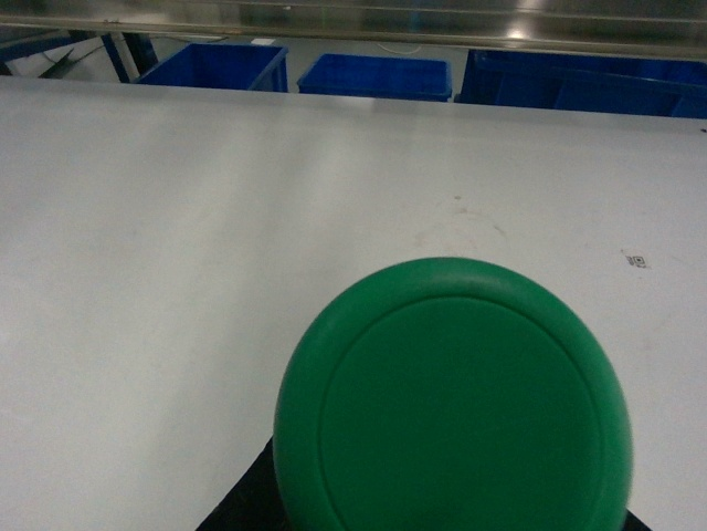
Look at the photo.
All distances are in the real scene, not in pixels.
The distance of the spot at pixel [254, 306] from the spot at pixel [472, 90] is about 0.63 m.
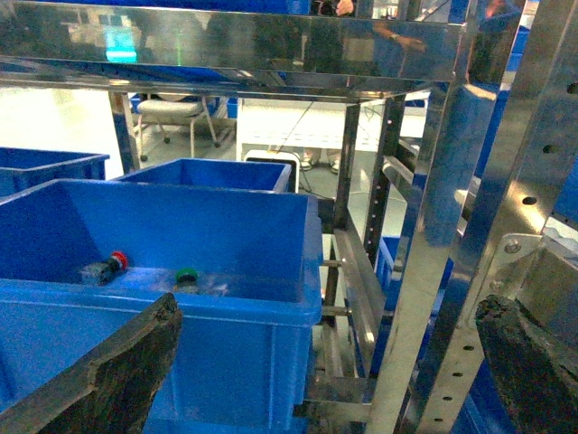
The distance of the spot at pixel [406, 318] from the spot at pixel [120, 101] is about 0.95 m.
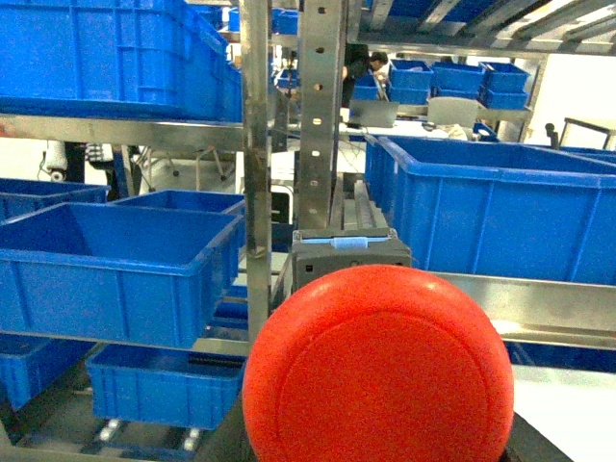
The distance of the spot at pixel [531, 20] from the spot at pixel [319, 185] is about 0.82 m.
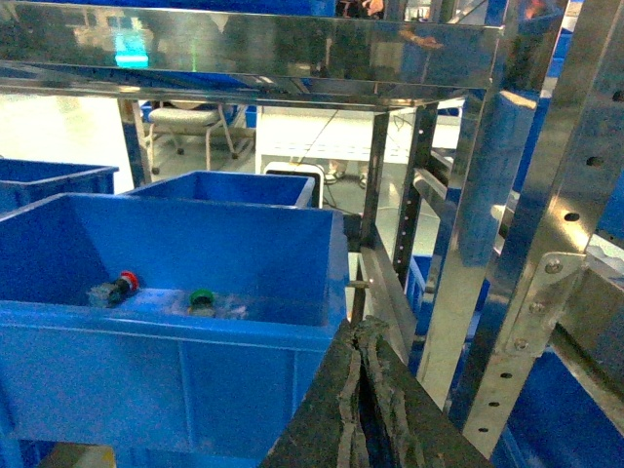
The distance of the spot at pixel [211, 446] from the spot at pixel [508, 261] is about 0.35 m.
